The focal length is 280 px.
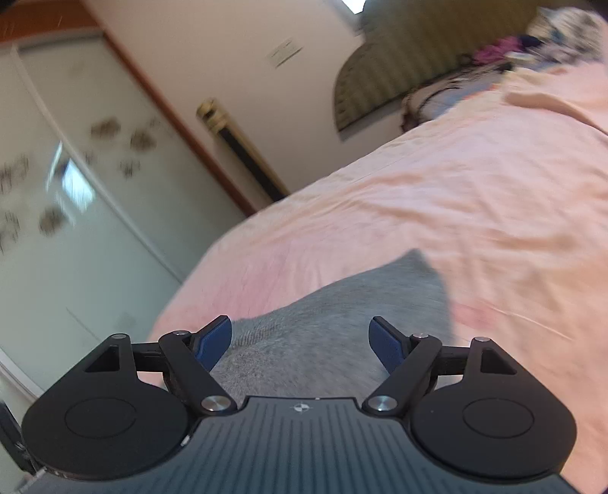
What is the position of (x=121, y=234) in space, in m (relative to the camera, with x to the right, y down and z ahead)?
(-0.720, -0.087, 0.966)

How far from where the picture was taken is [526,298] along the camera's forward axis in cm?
17.0

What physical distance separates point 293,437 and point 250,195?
5.680 feet

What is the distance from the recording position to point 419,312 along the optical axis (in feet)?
0.77

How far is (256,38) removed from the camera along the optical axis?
115.2 cm

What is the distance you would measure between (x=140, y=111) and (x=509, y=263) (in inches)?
69.27

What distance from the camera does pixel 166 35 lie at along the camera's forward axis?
115.4 centimetres

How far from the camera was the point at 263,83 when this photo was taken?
1.30 m

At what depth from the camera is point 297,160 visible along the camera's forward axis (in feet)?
4.97

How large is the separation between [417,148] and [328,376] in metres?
0.49

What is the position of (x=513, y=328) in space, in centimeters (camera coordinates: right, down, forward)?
(15.7, 5.4, 16.4)

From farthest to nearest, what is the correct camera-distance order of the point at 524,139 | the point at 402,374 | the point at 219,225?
the point at 219,225 > the point at 524,139 > the point at 402,374

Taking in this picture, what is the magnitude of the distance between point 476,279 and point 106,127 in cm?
154.8

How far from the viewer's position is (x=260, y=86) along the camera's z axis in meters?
1.31

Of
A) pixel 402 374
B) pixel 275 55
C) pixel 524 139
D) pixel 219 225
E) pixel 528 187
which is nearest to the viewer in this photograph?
pixel 402 374

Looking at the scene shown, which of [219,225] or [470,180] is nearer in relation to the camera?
[470,180]

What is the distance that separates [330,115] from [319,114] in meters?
0.06

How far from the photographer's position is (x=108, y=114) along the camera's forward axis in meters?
1.08

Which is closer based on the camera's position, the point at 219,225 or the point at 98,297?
the point at 98,297

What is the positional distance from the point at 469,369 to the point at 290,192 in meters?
1.49

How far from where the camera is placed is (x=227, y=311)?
1.646ft

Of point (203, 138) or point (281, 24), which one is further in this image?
point (203, 138)

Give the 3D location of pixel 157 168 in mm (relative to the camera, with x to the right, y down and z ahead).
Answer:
(-743, -451, 1279)
